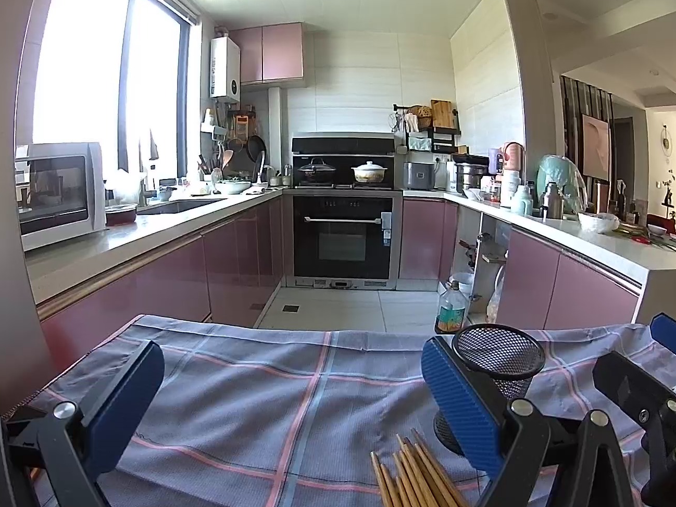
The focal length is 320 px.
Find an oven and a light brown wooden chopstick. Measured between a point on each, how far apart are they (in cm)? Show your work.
Oven: at (346, 235), depth ≈ 243.8 cm
Light brown wooden chopstick: at (386, 502), depth ≈ 18.1 cm
Gap across the image ≈ 46.0 cm
Depth gap = 243.8 − 18.1 = 225.7 cm
Distance = √(gap across the image² + depth gap²) = √(46.0² + 225.7²) = 230.3 cm
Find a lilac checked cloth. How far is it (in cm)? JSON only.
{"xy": [244, 481], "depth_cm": 20.9}
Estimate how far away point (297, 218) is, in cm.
245.4
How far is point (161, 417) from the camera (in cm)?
27.6
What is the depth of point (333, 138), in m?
2.673
